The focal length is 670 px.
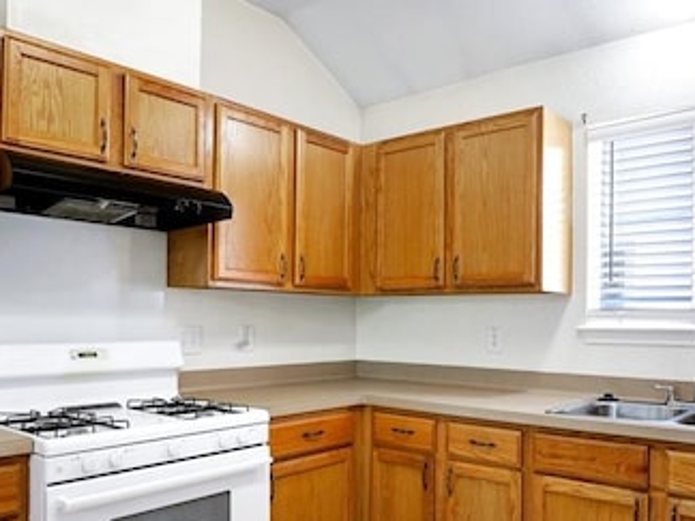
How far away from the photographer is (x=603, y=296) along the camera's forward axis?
9.54 ft

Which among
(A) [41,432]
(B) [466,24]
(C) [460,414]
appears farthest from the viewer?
(B) [466,24]

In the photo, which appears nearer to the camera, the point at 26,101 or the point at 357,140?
the point at 26,101

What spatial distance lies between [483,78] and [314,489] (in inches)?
84.0

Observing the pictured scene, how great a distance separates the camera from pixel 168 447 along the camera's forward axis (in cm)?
212

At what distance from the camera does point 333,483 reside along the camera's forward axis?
2796 mm

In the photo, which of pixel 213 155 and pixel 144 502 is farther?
pixel 213 155

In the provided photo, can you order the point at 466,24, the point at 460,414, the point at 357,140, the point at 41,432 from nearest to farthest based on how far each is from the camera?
the point at 41,432 → the point at 460,414 → the point at 466,24 → the point at 357,140

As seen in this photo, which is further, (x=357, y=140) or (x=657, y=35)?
(x=357, y=140)

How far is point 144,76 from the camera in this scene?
261 cm

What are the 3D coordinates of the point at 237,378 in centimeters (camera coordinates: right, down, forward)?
(-51, 57, 319)

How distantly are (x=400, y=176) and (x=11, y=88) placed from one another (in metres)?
1.67

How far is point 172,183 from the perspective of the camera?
2.52 metres

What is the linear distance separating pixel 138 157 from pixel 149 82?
0.29 m

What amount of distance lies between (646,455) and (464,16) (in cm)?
209

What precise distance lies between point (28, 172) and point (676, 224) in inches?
95.7

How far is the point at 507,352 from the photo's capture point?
316 cm

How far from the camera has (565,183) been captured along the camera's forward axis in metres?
2.98

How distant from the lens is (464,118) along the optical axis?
3.43 meters

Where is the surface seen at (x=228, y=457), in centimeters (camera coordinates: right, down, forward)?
(-40, 68, 228)

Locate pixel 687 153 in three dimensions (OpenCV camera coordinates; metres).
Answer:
(1.44, -0.45, 2.76)

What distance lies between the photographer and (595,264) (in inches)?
116

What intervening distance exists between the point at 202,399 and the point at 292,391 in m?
0.48
